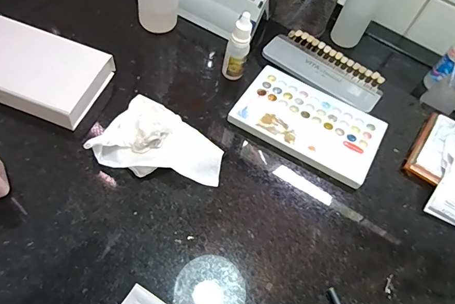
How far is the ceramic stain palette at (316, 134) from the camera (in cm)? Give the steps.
Opposite edges: (242, 93), (374, 159)
Physical size ≈ 16.1 cm
Size in the image = √((374 − 242)² + (159 − 93)²) = 148 px
Focal length ≈ 350 px
Distance = focal length × physical size ÷ size in the image = 350 × 16.1 ÷ 148 = 38.1 cm
